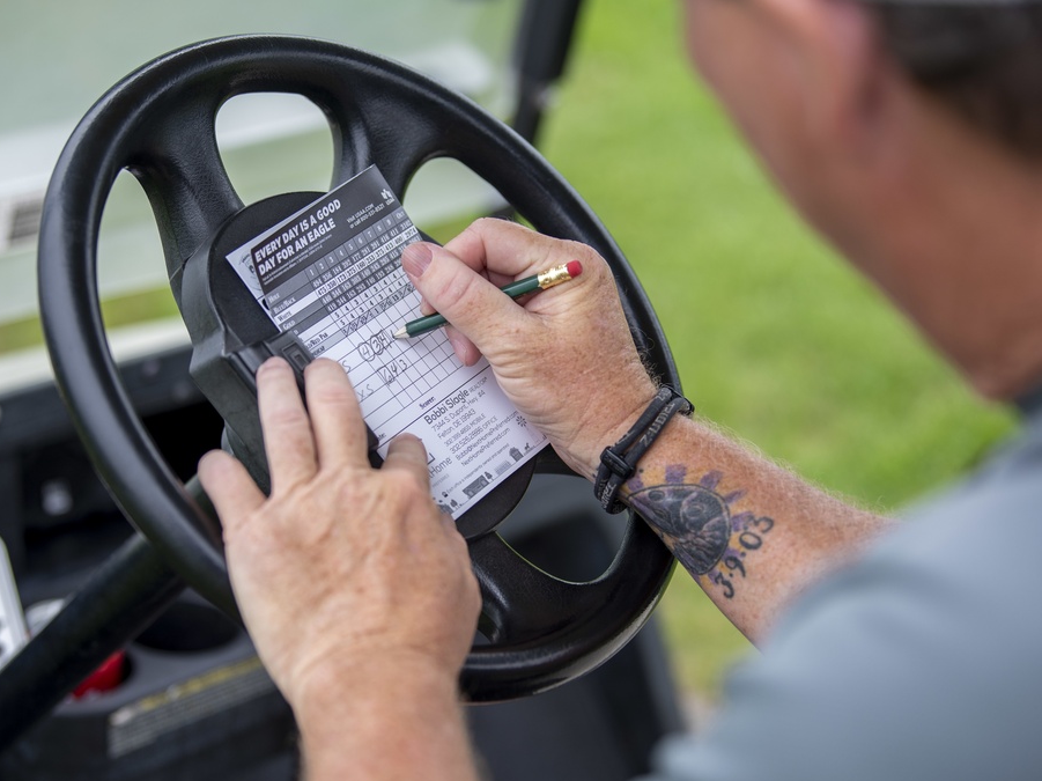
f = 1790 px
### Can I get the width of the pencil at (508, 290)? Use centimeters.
0.7

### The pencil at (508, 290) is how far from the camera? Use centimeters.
79.2

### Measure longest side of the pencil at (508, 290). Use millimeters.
89

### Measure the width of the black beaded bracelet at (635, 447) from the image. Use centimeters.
1.2

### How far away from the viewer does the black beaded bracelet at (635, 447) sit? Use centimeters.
80.6

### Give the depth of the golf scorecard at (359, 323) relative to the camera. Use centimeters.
78.3

